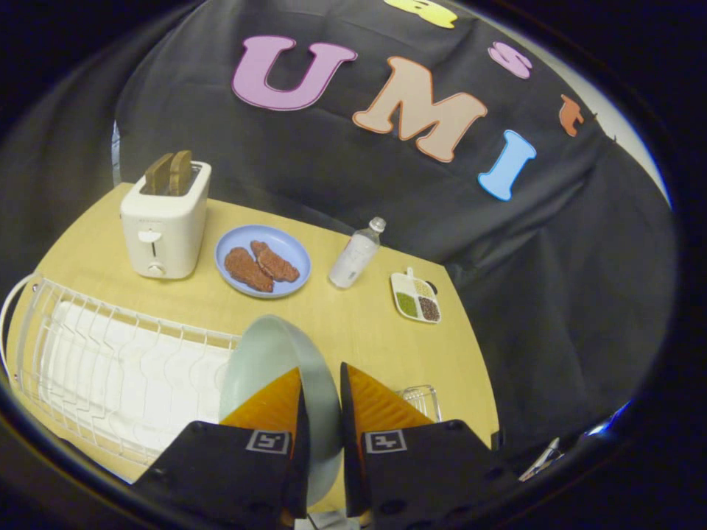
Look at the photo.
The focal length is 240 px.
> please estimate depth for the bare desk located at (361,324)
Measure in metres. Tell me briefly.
Close to 0.496 m.
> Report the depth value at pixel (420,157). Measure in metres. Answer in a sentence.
That's 0.639 m.
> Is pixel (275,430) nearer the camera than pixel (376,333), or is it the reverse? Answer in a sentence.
It's pixel (275,430).
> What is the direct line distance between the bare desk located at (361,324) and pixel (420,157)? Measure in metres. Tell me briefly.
Roughly 0.562 m.
